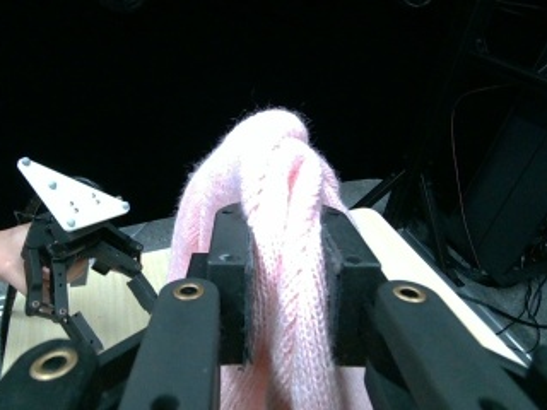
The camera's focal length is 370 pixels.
As for the surface at (419, 298) and the pink knit at (281, 222), the farther away is the pink knit at (281, 222).
The distance between the lens and the surface at (105, 322) is 467 mm.
The distance between the camera and the surface at (269, 168) comes out to 96 mm.
The camera sees the surface at (363, 176) at a depth of 1584 mm.
The picture puts the surface at (58, 222) at a depth of 282 mm.
Along the camera's viewing axis, the surface at (88, 123) is 972 mm out.
The surface at (166, 149) lies at a distance from the surface at (88, 123) of about 236 mm.
